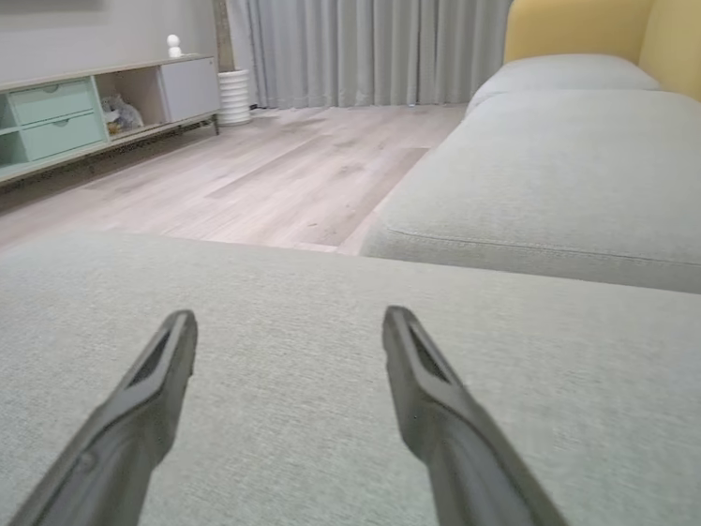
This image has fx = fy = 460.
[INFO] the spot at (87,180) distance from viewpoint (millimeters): 2216
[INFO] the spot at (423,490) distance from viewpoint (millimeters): 198
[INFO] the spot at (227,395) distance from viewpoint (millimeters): 253
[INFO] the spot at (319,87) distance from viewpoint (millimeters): 3777
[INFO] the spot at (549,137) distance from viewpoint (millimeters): 831
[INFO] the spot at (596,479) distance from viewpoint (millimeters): 205
